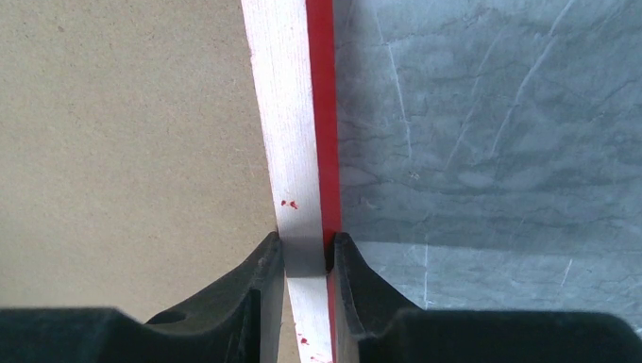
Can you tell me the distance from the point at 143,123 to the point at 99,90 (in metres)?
0.018

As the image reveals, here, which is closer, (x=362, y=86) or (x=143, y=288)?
(x=362, y=86)

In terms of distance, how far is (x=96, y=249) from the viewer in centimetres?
21.3

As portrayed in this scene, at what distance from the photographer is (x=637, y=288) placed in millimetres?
131

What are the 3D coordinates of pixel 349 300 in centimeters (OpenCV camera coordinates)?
(0.6, 2.4, 8.3)

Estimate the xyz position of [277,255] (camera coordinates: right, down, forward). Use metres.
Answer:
(-0.012, 0.021, 0.115)

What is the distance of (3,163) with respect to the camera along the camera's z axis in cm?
19.0

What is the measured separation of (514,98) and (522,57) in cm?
1.1

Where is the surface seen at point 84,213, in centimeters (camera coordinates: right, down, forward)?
(-11.3, 1.5, 19.4)

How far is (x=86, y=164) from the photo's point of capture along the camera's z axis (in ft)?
0.564

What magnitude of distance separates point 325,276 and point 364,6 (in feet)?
0.296

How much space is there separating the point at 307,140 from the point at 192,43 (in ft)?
0.152

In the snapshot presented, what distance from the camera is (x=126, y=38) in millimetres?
130

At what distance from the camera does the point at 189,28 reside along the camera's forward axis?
0.122 metres

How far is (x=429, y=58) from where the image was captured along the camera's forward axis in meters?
0.107

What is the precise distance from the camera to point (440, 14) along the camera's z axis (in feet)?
0.329

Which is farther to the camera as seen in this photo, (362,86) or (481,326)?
(362,86)

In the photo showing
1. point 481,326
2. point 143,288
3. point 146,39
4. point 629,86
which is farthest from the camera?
point 143,288

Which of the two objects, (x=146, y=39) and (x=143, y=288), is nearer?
(x=146, y=39)

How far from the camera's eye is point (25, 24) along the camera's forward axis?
0.453 feet

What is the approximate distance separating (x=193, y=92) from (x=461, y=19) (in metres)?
0.085

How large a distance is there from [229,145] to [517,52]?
94 mm

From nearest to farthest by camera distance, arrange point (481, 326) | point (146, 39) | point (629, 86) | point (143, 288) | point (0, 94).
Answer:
point (481, 326) < point (629, 86) < point (146, 39) < point (0, 94) < point (143, 288)
